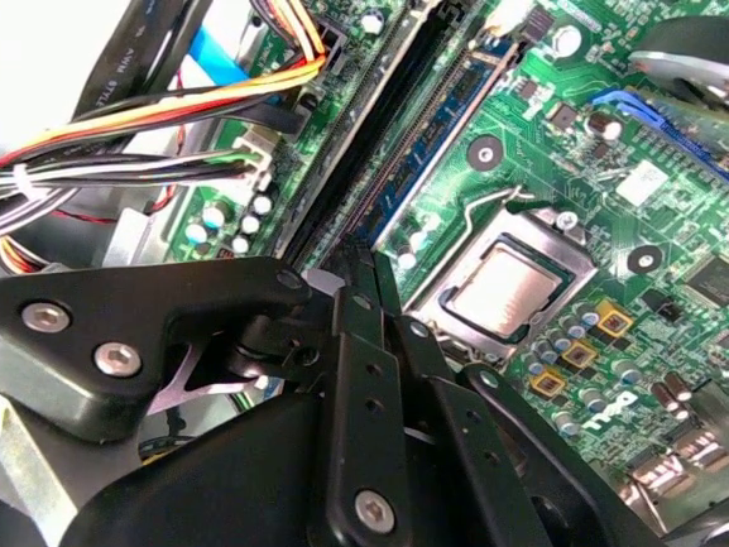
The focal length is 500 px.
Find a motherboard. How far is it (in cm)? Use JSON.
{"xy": [536, 177], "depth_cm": 17.0}
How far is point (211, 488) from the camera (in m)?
0.065
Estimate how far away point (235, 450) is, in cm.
7.3
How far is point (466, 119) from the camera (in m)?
0.159
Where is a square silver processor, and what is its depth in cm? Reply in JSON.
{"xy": [492, 291], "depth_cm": 18.8}
